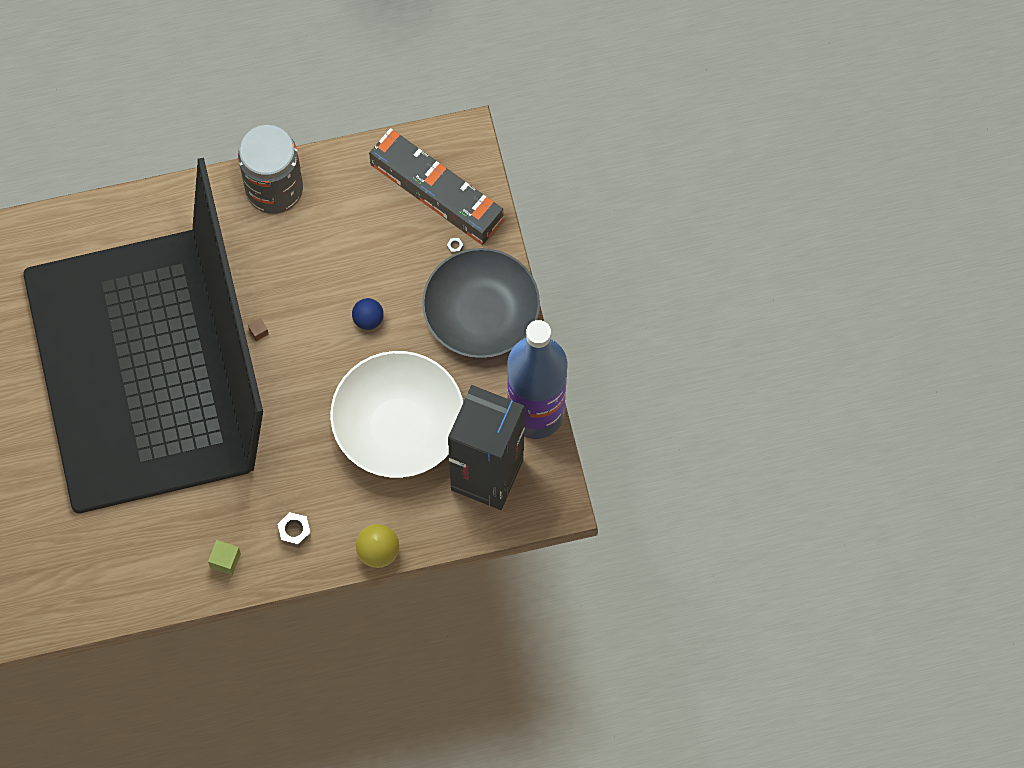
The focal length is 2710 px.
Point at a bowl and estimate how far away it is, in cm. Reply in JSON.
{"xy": [395, 413], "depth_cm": 360.5}
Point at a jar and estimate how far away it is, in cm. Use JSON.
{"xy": [270, 169], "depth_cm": 358.5}
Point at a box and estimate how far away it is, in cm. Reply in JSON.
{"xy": [486, 447], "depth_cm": 336.1}
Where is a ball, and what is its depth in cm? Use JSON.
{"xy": [367, 314], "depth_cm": 361.2}
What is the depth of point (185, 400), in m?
3.601
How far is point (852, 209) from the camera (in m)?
4.439
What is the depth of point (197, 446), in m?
3.579
